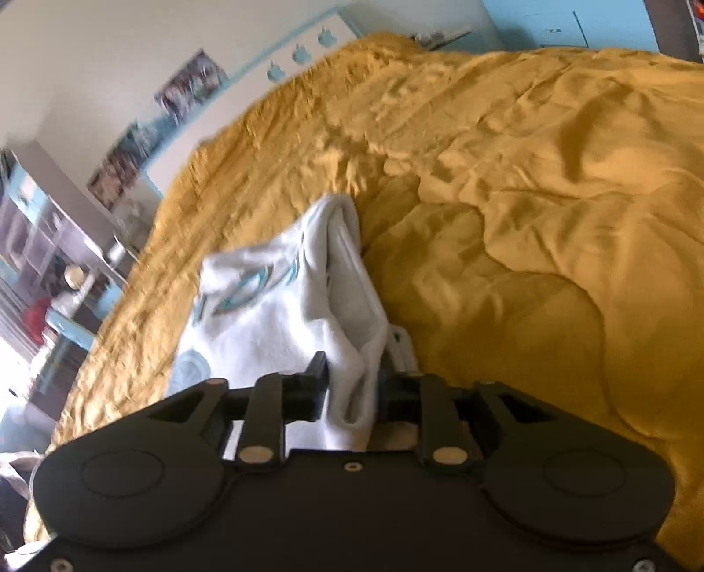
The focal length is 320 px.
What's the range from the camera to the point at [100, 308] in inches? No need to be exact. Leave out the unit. 69
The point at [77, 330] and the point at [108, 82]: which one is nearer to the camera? point at [77, 330]
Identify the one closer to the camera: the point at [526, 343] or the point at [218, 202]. point at [526, 343]
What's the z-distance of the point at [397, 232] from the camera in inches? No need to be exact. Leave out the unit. 10
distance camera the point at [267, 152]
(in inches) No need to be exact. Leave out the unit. 47
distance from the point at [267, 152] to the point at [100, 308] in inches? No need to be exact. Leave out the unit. 65
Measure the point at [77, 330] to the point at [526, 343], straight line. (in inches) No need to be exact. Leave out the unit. 64
